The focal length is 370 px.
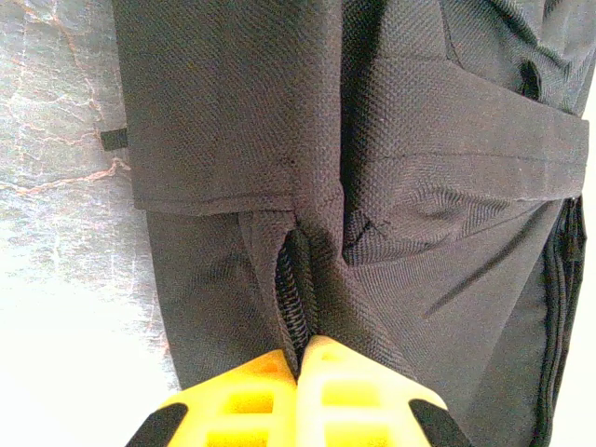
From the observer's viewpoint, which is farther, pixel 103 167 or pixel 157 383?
pixel 157 383

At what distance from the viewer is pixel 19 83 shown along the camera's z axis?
153 mm

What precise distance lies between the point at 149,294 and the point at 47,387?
59 millimetres

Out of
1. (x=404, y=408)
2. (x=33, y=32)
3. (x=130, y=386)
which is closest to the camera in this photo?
(x=404, y=408)

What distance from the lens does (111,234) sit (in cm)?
17.8

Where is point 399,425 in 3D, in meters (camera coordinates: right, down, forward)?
(0.018, 0.034, 0.061)

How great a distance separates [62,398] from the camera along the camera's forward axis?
171 millimetres

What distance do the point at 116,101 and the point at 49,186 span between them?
5.0 centimetres

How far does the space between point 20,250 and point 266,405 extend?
0.466ft

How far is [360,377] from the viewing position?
7.5cm

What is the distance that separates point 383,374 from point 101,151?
0.161 metres

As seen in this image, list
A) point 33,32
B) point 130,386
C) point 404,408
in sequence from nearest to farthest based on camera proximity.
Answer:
point 404,408 → point 33,32 → point 130,386

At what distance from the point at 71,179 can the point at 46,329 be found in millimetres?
69

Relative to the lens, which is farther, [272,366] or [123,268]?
[123,268]

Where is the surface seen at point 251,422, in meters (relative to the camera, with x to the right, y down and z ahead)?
(-0.007, 0.035, 0.064)

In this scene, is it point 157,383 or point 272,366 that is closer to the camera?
point 272,366

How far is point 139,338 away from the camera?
0.190m

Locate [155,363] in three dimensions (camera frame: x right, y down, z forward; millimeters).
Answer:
(-74, 75, 196)

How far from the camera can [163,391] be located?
19.9 centimetres

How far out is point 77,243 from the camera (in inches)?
6.70

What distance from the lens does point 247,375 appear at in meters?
0.079

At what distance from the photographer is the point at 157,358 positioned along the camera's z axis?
0.196 meters

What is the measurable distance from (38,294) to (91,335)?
31 millimetres
